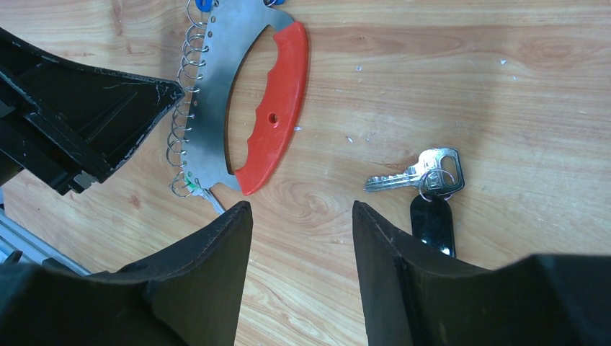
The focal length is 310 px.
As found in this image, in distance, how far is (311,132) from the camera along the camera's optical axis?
0.193 m

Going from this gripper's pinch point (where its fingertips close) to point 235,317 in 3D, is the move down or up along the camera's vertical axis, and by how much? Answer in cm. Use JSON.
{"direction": "down", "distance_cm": 3.6}

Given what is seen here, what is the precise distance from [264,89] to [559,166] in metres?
0.165

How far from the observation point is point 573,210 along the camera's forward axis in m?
0.134

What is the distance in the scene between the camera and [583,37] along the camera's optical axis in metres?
0.125

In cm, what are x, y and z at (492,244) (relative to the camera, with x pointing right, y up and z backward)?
(9.4, -3.6, -15.2)

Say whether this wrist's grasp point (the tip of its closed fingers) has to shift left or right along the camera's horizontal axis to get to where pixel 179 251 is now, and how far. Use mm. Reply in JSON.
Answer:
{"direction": "left", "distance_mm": 29}

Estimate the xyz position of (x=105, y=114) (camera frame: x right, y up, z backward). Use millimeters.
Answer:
(-117, 34, -183)

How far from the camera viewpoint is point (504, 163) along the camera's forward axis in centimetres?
14.4

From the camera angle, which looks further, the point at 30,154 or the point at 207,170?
the point at 207,170

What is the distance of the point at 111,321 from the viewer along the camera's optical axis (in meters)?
0.048

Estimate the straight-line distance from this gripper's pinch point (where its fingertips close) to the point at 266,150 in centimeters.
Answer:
6.7

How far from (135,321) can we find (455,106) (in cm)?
15.5

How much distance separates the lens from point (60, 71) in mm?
161

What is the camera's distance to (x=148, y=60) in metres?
0.262

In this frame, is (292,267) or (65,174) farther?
(292,267)

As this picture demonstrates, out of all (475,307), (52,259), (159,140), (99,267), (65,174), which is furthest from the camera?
(52,259)

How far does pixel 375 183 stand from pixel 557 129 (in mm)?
85

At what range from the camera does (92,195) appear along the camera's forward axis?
1.123ft

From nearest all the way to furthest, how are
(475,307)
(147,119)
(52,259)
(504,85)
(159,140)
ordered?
(475,307)
(504,85)
(147,119)
(159,140)
(52,259)

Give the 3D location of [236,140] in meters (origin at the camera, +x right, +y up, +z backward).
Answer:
(-0.048, 0.022, -0.225)

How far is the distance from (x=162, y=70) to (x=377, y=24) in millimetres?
181

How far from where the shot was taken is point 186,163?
0.831ft

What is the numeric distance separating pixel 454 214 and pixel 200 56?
0.197 meters

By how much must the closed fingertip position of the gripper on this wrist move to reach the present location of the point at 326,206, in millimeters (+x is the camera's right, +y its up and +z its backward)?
(21, -4, -46)

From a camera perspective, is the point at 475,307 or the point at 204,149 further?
the point at 204,149

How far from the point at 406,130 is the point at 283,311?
0.156 meters
